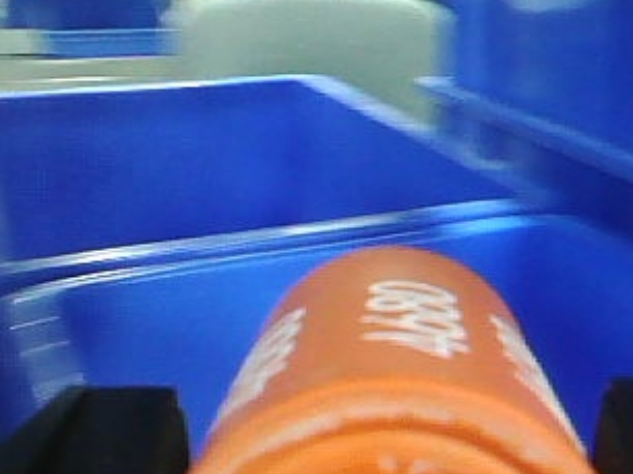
true distance pixel (619, 187) to pixel (582, 340) - 14.3 centimetres
camera proximity pixel (545, 156) vs pixel (195, 261) - Pixel (195, 261)
pixel (381, 197) z-depth - 89.4 centimetres
pixel (329, 52) camera distance - 150.6 centimetres
distance camera to pixel (582, 340) - 68.5 centimetres
sensor-to-pixel (619, 187) distance - 76.4 centimetres
